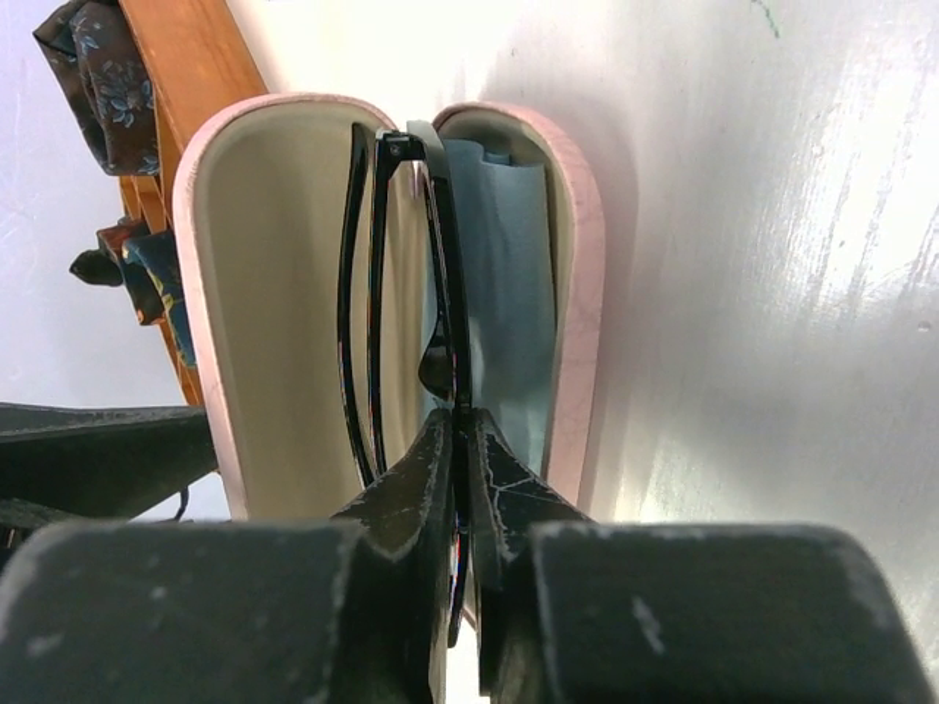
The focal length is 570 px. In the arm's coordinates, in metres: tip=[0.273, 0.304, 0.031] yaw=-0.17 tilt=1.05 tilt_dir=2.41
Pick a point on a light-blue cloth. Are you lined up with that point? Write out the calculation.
Light-blue cloth: at (501, 197)
Spot straight below the gripper: (530, 395)
Error right in the image ≈ 0.000 m
Error up in the image ≈ 0.056 m
Image right, in the arm's axes = (cos(yaw), sin(yaw)) = (cos(-0.17), sin(-0.17)) = (0.986, -0.169)
Image up, in the arm's axes = (-sin(yaw), cos(yaw)) = (0.169, 0.986)
Move = error right × image right + error up × image up = 0.000 × (0.986, -0.169) + 0.056 × (0.169, 0.986) = (0.009, 0.055) m
Goal = tip + move = (0.273, 0.304) + (0.009, 0.055) = (0.282, 0.359) m
Distance to move = √(0.009² + 0.055²) = 0.056 m
Lined up (within 0.02 m)? 0.056 ≥ 0.02, so no
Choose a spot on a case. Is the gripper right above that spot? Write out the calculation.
Case: at (258, 191)
Spot straight below the gripper: (530, 395)
Error right in the image ≈ -0.025 m
Error up in the image ≈ 0.058 m
Image right, in the arm's axes = (cos(yaw), sin(yaw)) = (cos(-0.17), sin(-0.17)) = (0.986, -0.169)
Image up, in the arm's axes = (-sin(yaw), cos(yaw)) = (0.169, 0.986)
Move = error right × image right + error up × image up = -0.025 × (0.986, -0.169) + 0.058 × (0.169, 0.986) = (-0.015, 0.061) m
Goal = tip + move = (0.273, 0.304) + (-0.015, 0.061) = (0.258, 0.365) m
Distance to move = √((-0.015)² + 0.061²) = 0.063 m
Lined up (within 0.02 m)? 0.063 ≥ 0.02, so no
